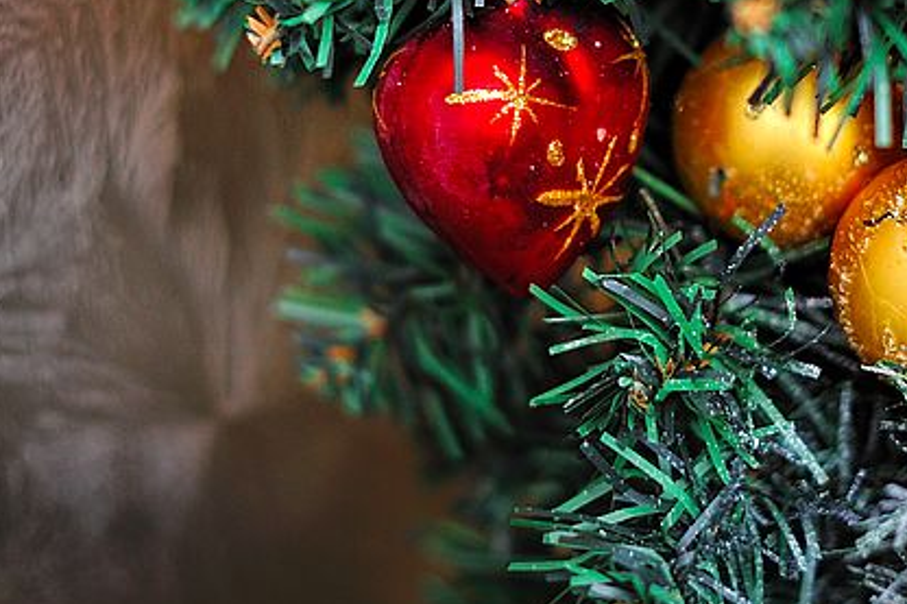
Exceeds 9cm in width: the red teardrop ornament at (515,134)?
no
From the camera, how far is the red teardrop ornament at (515,134), in centimeters? Roughly is fine.
37cm
